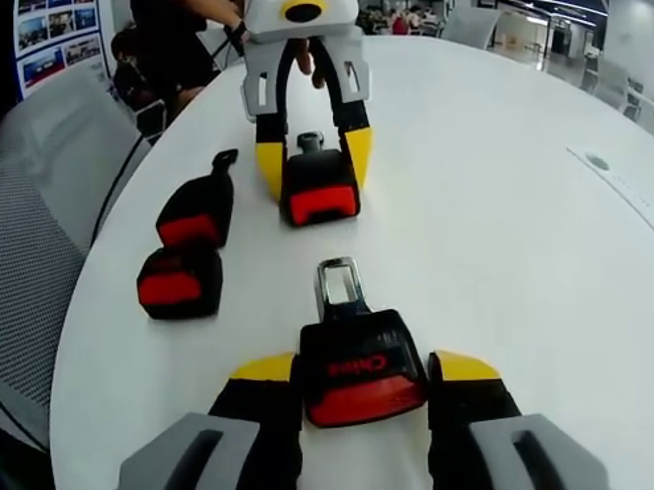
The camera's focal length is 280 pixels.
1. Does the camera see point [115, 235] from a shorter distance than point [543, 50]?
yes
2. In this image, is point [276, 4] over 9 cm away from the camera?
yes
3. What's the depth of point [323, 219] in this frame?
18.1 cm
